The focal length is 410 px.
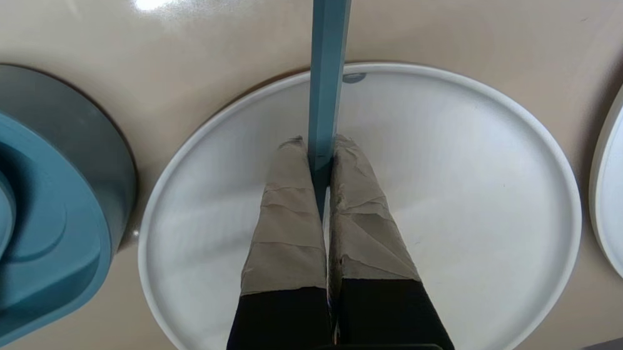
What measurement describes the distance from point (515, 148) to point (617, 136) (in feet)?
0.153

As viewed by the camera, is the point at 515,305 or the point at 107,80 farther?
the point at 515,305

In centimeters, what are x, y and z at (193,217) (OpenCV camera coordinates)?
(-6.5, 2.3, 21.9)

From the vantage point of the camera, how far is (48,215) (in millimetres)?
190

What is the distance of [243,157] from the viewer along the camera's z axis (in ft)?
0.675

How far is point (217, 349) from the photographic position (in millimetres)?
266

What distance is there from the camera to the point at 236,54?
0.595 feet

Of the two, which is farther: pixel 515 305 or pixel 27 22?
pixel 515 305

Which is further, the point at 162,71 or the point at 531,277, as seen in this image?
the point at 531,277

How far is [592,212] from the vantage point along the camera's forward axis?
226 millimetres

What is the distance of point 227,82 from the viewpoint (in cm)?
18.8

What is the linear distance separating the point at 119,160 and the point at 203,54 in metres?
0.064

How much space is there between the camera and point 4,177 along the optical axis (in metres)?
0.168

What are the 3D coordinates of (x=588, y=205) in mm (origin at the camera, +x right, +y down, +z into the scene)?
(147, 16, 228)

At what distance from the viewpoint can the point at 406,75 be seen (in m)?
0.187

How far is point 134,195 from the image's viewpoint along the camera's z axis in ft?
0.676

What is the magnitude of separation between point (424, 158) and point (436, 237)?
0.178ft

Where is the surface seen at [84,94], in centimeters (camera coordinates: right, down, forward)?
(-10.8, -3.8, 18.4)

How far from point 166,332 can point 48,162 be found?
128 mm

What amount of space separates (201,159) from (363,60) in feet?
0.301

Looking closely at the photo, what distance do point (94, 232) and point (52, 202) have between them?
0.024 meters
